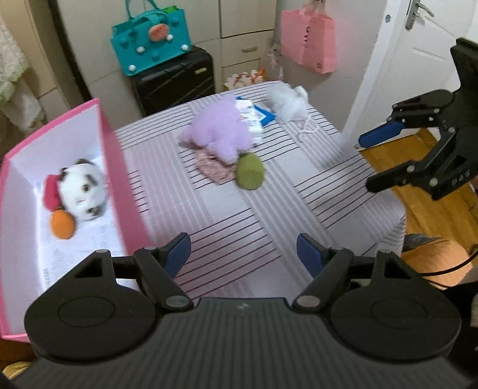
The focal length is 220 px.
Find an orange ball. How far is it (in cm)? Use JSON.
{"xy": [62, 227], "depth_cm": 23.4}
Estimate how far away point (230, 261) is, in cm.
25.3
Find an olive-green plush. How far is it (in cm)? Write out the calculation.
Pixel: (250, 175)
Edges: (248, 190), (252, 153)
Span in the image = √((252 - 248)² + (190 - 153)²) = 37 px
Real span ≈ 5.1 cm
Distance from the camera = focal length × real span / span in the image = 220 × 5.1 / 37 = 30.3 cm
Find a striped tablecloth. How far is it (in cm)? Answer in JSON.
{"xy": [269, 215], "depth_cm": 28.8}
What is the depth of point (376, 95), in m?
0.831
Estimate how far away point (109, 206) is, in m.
0.283
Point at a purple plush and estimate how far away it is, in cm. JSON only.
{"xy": [220, 135], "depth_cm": 27.8}
